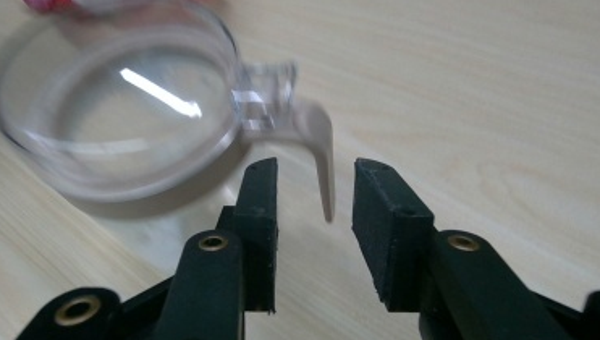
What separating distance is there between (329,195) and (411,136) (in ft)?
0.224

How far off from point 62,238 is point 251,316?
4.61 inches

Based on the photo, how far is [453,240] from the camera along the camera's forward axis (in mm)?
71

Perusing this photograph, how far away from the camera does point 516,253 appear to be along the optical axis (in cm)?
17.8

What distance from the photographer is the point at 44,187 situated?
0.689ft

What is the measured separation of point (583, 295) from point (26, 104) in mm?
354

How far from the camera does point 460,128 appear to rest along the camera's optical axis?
222 millimetres

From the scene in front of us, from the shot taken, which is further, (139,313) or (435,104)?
(435,104)

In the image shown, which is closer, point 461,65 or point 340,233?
point 340,233

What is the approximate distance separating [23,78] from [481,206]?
1.100 ft

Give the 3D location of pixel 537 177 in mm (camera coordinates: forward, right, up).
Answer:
(201, 133, -4)

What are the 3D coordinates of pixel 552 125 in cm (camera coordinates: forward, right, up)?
(22.0, 15.5, 2.7)

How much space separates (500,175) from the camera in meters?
0.202

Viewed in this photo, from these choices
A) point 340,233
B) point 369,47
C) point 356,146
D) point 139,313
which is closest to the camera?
point 139,313

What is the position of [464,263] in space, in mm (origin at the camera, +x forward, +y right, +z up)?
(64, 29, -17)

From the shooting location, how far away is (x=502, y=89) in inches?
9.37

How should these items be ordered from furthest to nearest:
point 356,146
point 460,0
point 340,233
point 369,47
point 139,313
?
point 460,0, point 369,47, point 356,146, point 340,233, point 139,313

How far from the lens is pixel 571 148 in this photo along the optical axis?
210 millimetres

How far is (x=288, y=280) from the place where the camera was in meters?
0.174

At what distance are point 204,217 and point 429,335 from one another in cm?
14.8

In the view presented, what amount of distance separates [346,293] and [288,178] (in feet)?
0.234

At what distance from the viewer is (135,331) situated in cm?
6.2

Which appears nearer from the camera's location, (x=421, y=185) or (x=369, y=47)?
(x=421, y=185)
